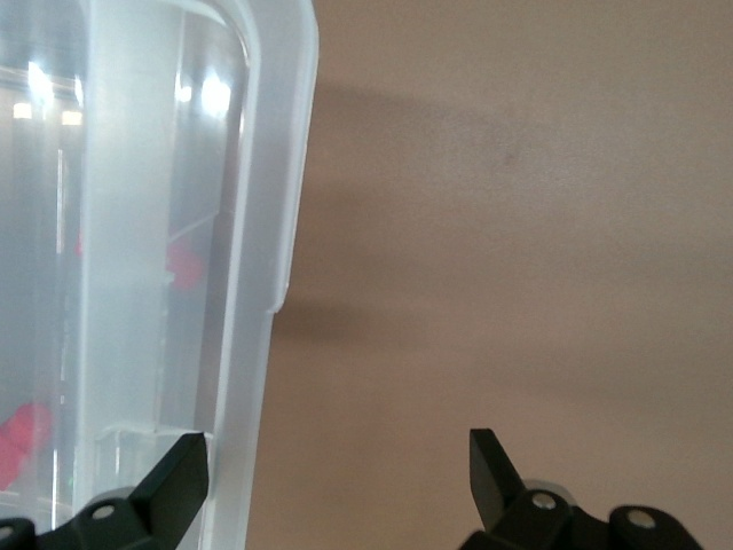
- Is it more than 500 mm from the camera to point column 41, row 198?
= No.
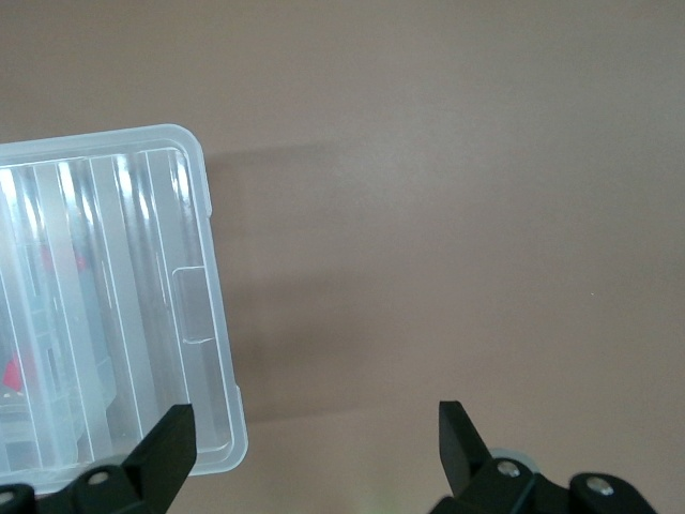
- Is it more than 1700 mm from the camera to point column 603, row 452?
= No.
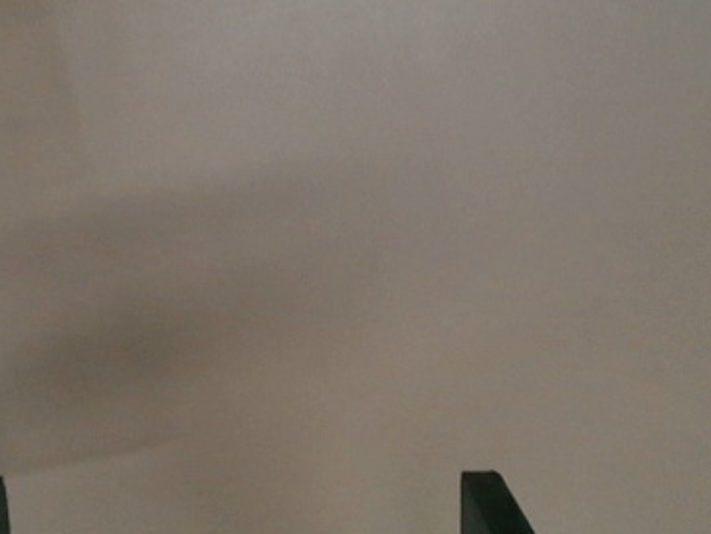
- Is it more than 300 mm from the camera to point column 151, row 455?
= Yes.
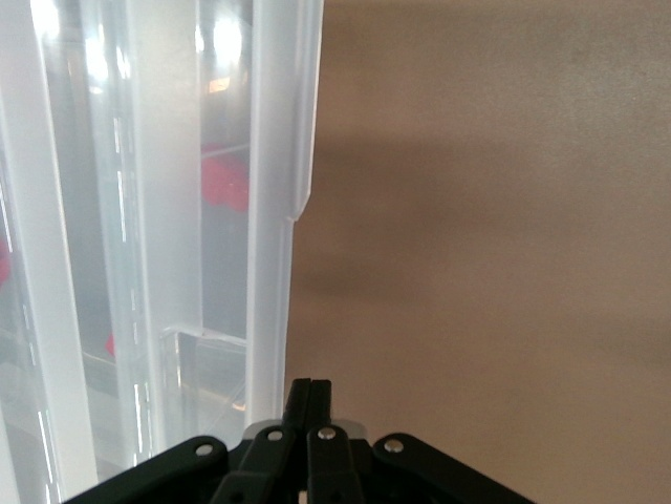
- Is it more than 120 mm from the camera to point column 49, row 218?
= Yes.
